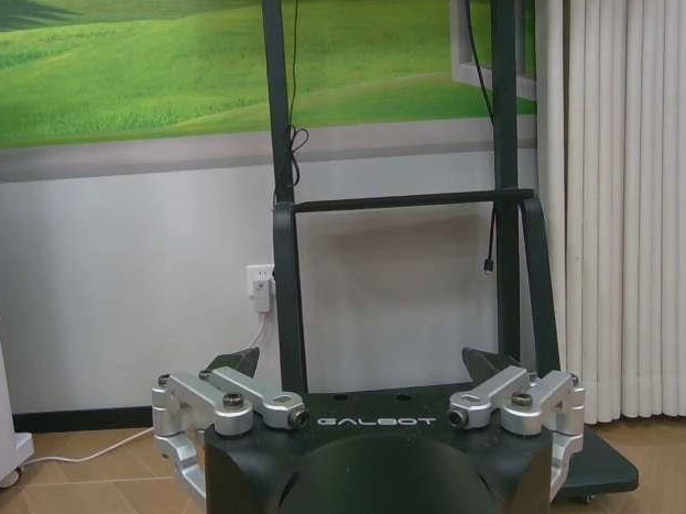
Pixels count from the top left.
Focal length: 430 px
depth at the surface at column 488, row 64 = 1094 mm
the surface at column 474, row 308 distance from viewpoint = 1172 mm
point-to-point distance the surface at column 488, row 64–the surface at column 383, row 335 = 756 mm
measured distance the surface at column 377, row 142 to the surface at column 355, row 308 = 443 mm
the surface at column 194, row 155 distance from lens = 1110 mm
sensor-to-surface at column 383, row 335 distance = 1176 mm
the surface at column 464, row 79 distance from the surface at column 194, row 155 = 720 mm
